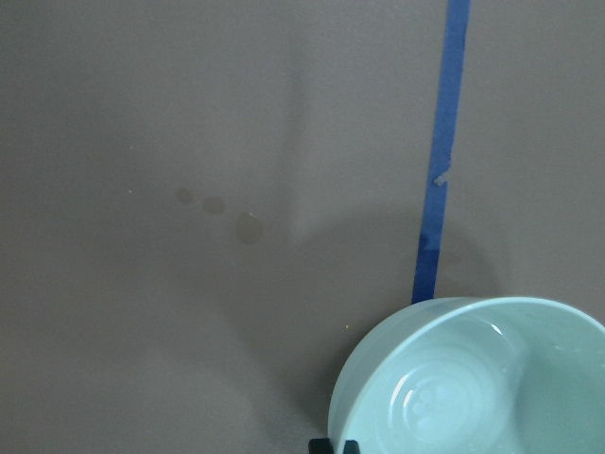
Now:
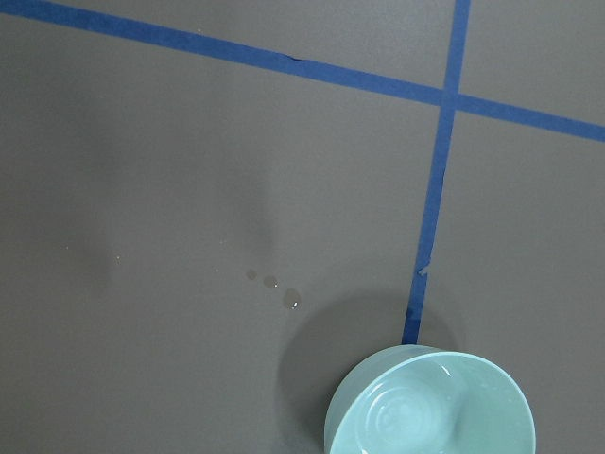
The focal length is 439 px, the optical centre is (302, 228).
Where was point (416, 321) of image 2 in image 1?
[433, 252]
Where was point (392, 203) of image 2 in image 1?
[390, 78]
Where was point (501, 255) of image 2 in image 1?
[553, 151]
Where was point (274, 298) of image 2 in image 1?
[222, 229]
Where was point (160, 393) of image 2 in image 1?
[67, 376]
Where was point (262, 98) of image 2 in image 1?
out of view
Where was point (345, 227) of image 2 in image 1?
[321, 118]
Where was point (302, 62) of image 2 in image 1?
out of view
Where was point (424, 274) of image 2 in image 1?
[443, 184]
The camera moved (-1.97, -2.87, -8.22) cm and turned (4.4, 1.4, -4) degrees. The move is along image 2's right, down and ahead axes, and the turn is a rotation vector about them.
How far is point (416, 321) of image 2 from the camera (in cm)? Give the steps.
Same point in image 1: (433, 252)
Lens distortion: small
Without the rotation = (433, 252) rotated by (-4.4, -1.4, 4) degrees = (419, 294)
Parallax in y = 294 - 321 = -27 px
Pixels from centre = 294 - 228 = 66 px
Depth = (focal length * move down - pixels from centre * move ahead) / parallax = (439 * (-2.87) - 66 * (-8.22)) / (-27) = (-1259.93 - (-542.52)) / (-27) = -717.41 / (-27) = 26.6 cm
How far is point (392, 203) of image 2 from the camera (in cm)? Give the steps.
Same point in image 1: (390, 78)
Lens distortion: small
Without the rotation = (390, 78) rotated by (-4.4, -1.4, 4) degrees = (386, 121)
Parallax in y = 121 - 203 = -82 px
Pixels from centre = 121 - 228 = -107 px
Depth = (focal length * move down - pixels from centre * move ahead) / parallax = (439 * (-2.87) - (-107) * (-8.22)) / (-82) = (-1259.93 - 879.54) / (-82) = -2139.47 / (-82) = 26.1 cm
